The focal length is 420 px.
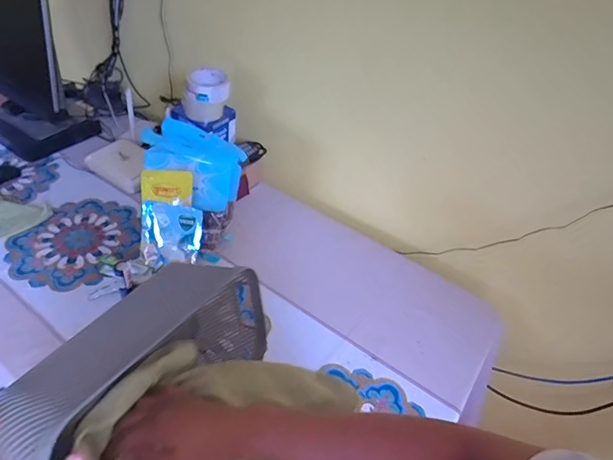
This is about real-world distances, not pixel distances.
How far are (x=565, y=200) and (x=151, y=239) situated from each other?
0.746m

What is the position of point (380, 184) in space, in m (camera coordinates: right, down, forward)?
(0.175, -0.109, 1.014)

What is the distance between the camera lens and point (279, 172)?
1231mm

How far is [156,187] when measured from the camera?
32.55 inches

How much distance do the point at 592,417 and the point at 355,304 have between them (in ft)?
1.927

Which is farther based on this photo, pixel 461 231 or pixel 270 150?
pixel 270 150

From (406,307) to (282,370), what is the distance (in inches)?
16.16

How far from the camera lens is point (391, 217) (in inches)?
41.27

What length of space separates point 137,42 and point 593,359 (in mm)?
1374

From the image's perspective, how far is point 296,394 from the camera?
1.605ft

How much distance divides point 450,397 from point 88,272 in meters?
0.726

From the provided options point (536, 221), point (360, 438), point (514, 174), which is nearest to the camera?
point (360, 438)

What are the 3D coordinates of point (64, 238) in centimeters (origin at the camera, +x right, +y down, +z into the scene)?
(-52.8, 1.8, 90.9)

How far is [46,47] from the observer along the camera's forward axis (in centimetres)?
91.0

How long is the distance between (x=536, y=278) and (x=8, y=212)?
1.159m

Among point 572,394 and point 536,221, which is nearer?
point 536,221

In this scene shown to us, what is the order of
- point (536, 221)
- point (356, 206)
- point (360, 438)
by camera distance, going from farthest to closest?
point (356, 206), point (536, 221), point (360, 438)

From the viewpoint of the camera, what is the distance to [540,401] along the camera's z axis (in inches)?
38.57

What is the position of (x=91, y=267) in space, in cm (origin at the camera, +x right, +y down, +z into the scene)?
(-44.1, 7.8, 85.4)

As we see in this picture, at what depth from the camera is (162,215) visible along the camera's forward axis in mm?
831

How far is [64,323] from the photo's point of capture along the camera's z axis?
29.52 inches

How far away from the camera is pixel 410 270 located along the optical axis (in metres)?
0.903

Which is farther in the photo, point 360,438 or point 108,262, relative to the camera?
point 108,262
